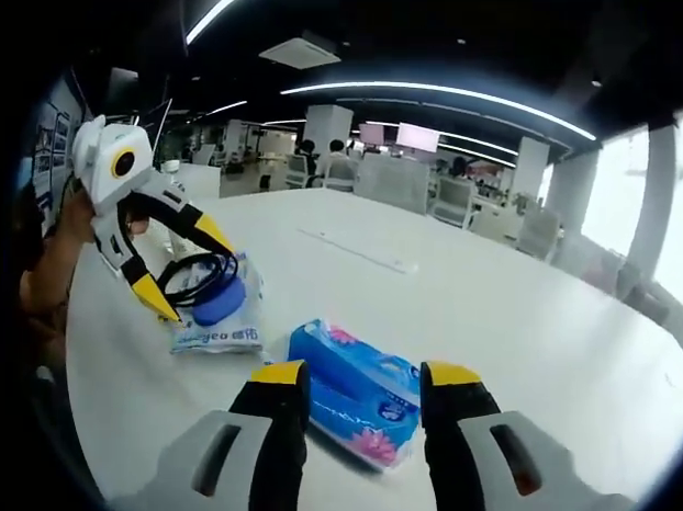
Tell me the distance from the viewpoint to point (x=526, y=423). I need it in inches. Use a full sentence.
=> Along the camera's viewing axis, point (x=526, y=423) is 1.4 inches out.
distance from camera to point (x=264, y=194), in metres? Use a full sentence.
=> Along the camera's viewing axis, point (x=264, y=194) is 0.938 metres out.
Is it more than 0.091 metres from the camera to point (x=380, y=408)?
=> Yes.
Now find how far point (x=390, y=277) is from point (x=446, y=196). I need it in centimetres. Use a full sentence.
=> From point (x=446, y=196) to point (x=390, y=277) it is 234.8 centimetres.
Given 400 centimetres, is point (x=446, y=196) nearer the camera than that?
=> Yes.
